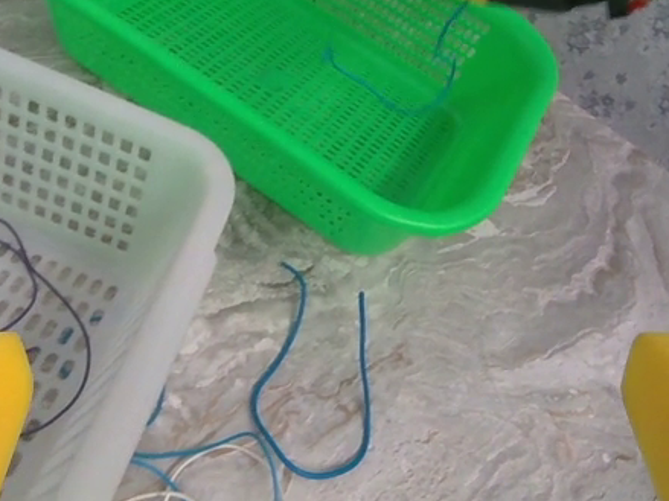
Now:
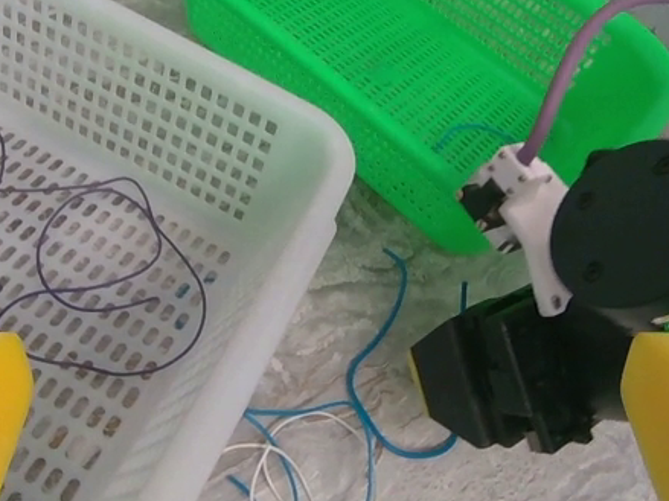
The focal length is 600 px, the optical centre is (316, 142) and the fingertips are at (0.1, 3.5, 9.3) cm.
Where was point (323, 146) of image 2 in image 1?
[201, 170]
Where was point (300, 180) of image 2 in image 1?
[180, 206]
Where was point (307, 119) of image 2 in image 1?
[181, 143]
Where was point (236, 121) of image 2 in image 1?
[107, 149]
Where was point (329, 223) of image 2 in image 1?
[212, 245]
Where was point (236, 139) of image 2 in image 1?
[110, 168]
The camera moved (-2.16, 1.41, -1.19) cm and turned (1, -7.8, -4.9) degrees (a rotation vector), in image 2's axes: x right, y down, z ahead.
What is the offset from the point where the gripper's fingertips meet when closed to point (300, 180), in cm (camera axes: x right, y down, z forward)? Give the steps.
Same point in image 1: (180, 206)
Lens distortion: small
With the camera's turn undone = (180, 206) rotated by (-1, 7.8, 4.9) degrees = (258, 207)
Parallax in x = 258 - 300 = -42 px
Pixels from centre = 258 - 316 = -58 px
Depth = (focal length * move right - pixels from centre * move ahead) / parallax = (600 * (-2.16) - (-58) * (-1.19)) / (-42) = (-1296 - 69.02) / (-42) = -1365.02 / (-42) = 32.5 cm
Right of the camera = (x - centre x) * depth / focal length = (300 - 316) * 32.5 / 600 = -0.9 cm
Down from the camera = (y - centre y) * depth / focal length = (180 - 142) * 32.5 / 600 = 2.1 cm
Offset = (right, down, depth) - fingertips = (-0.9, 2.1, 32.5) - (0.1, 3.5, 9.3) = (-1.0, -1.4, 23.2) cm
Would closing now pinch that exact spot? no
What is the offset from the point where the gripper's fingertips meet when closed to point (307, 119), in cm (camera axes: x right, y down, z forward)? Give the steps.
Same point in image 1: (181, 143)
Lens distortion: small
With the camera's turn undone = (181, 143) rotated by (-1, 7.8, 4.9) degrees = (265, 145)
Parallax in x = 265 - 307 = -42 px
Pixels from centre = 265 - 316 = -51 px
Depth = (focal length * move right - pixels from centre * move ahead) / parallax = (600 * (-2.16) - (-51) * (-1.19)) / (-42) = (-1296 - 60.69) / (-42) = -1356.69 / (-42) = 32.3 cm
Right of the camera = (x - centre x) * depth / focal length = (307 - 316) * 32.3 / 600 = -0.5 cm
Down from the camera = (y - centre y) * depth / focal length = (119 - 142) * 32.3 / 600 = -1.2 cm
Offset = (right, down, depth) - fingertips = (-0.5, -1.2, 32.3) - (0.1, 3.5, 9.3) = (-0.6, -4.7, 23.0) cm
Would closing now pinch that exact spot? no
